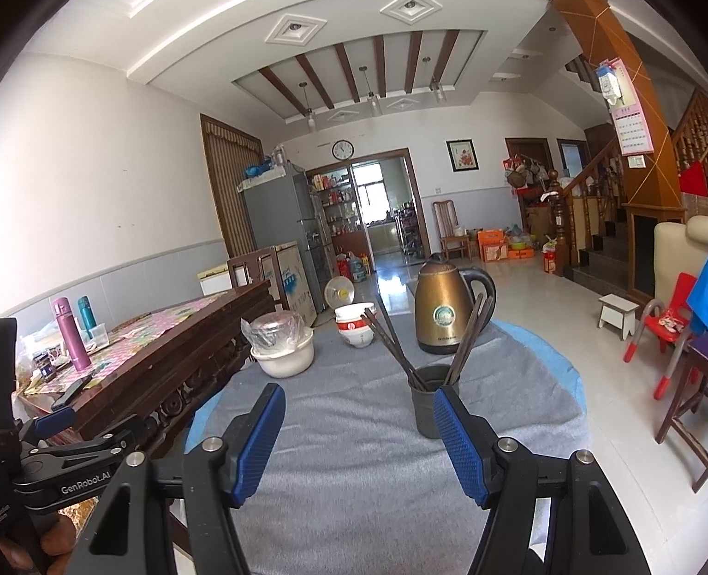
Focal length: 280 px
depth from camera for pixel column 507, row 251
Around 3.93 m.
How far into the scene is pixel column 393, row 393, counting from the camera?
Estimated at 0.55 m.
Check whether the distance from the camera to pixel column 334, row 190 is below 10 m.
yes
Find the depth of pixel column 336, row 85.
Approximately 3.00 m.
Am I right that pixel column 518, row 165 is closer to the camera than pixel column 179, row 99, or not?
no
Compute the depth of pixel column 213, row 231 in camera coordinates.
Looks like 2.45 m.
Measure how far pixel column 179, row 99 and pixel column 336, row 85 are from each other.
I'd say 1.96 m.
Checking: how far is pixel column 507, row 251 from pixel column 518, row 165?
It comes to 1.73 m.
